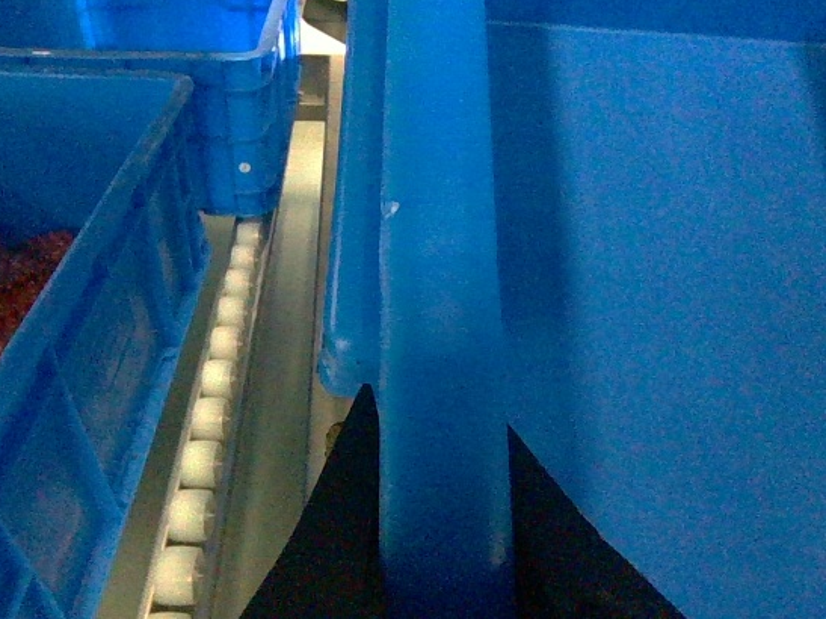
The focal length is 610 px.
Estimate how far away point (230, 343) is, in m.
0.487
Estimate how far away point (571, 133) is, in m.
0.281
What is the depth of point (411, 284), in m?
0.077
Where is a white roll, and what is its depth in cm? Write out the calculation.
Location: (180, 569)
Endpoints: (154, 576), (200, 576)
Apparent size = 200 - 154 = 46 px
True size ≈ 2.6 cm
Distance = focal length × true size / apparent size = 610 × 2.6 / 46 = 34.5 cm
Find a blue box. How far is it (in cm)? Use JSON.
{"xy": [8, 529], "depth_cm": 24.0}
